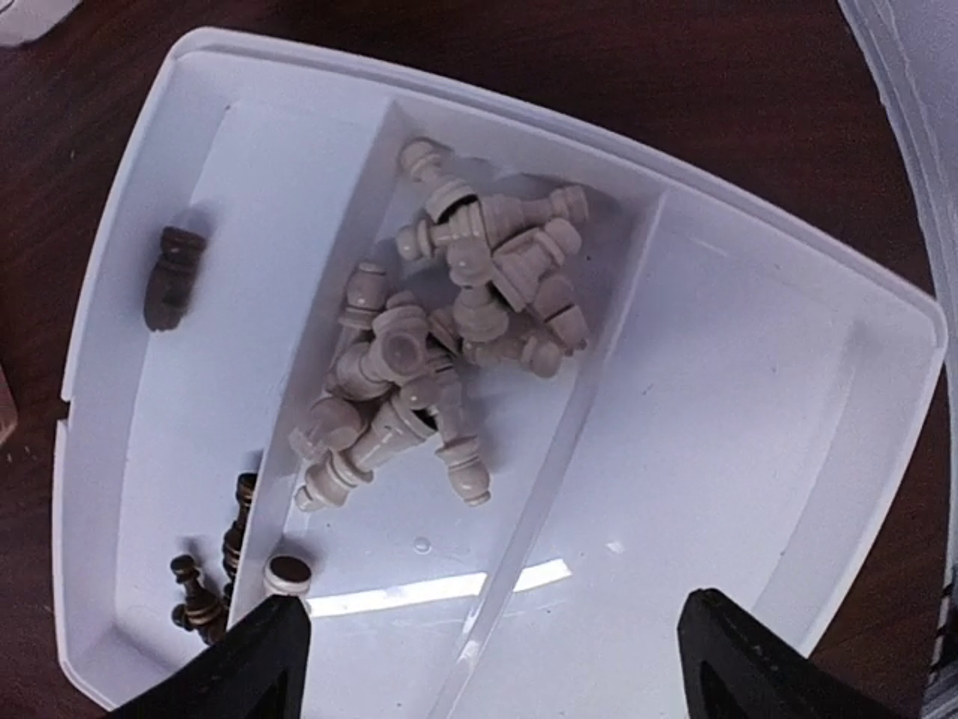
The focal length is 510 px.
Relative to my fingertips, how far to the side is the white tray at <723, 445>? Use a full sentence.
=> The horizontal offset in the image from the tool tip to the white tray is 7.9 cm to the right.
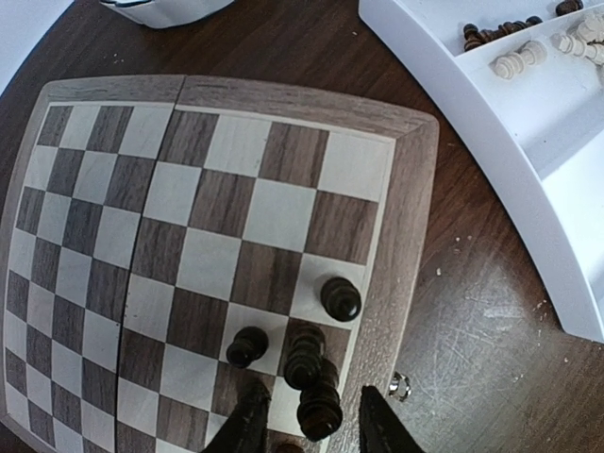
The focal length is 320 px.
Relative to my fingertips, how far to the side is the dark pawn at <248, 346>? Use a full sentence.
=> The horizontal offset in the image from the tool tip to the dark pawn at <248, 346> is 2.6 cm to the left.
